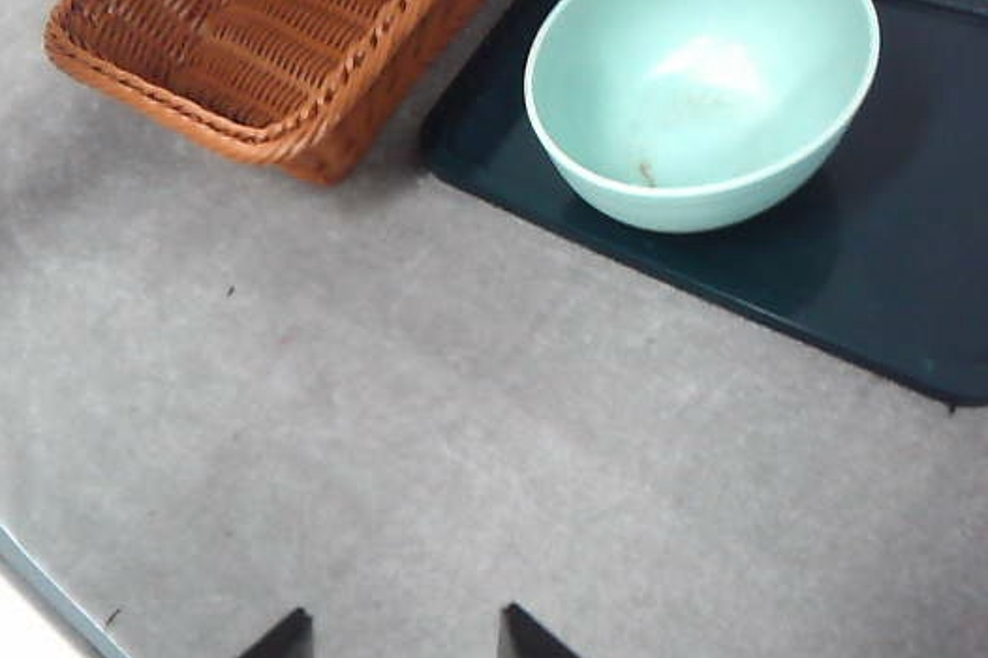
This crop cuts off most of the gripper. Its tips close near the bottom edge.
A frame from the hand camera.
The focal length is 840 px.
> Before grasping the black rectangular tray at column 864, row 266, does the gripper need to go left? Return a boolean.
false
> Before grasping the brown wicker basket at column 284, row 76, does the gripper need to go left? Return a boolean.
true
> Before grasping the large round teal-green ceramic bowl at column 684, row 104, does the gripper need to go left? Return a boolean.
false
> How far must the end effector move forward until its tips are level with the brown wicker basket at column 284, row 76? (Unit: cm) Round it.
37 centimetres
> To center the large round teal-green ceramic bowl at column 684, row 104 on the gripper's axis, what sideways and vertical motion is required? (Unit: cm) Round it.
12 centimetres right / 7 centimetres up
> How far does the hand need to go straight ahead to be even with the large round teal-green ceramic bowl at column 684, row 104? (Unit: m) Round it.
0.28 metres
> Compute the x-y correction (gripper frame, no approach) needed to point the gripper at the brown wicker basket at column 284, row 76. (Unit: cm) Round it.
6 centimetres left / 8 centimetres up
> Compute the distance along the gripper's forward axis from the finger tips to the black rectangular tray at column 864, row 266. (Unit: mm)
211 millimetres
